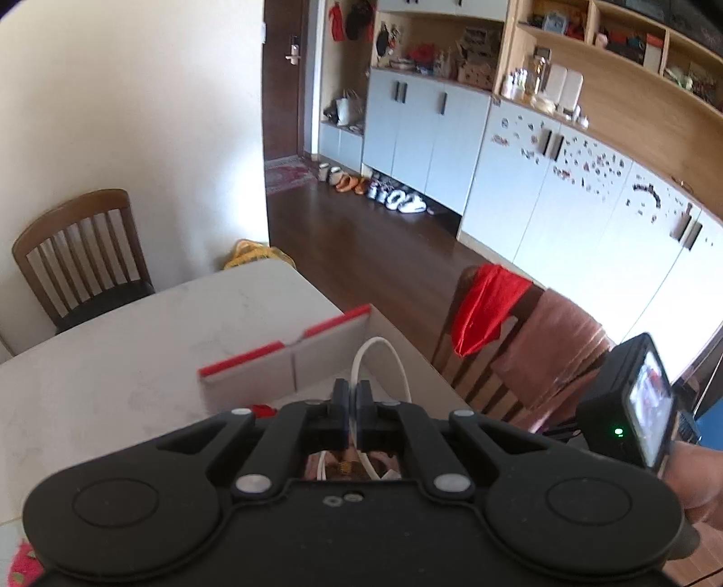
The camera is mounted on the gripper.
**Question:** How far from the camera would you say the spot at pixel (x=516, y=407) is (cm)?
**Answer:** It's about 65 cm away.

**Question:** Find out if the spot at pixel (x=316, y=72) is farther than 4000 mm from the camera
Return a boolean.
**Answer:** False

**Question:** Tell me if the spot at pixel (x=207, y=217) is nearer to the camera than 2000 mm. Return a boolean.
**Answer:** True

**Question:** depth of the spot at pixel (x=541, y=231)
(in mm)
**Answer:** 1545 mm.

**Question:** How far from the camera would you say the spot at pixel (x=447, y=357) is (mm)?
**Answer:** Approximately 751 mm.

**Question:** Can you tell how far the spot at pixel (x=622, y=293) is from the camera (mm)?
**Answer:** Close to 1283 mm.

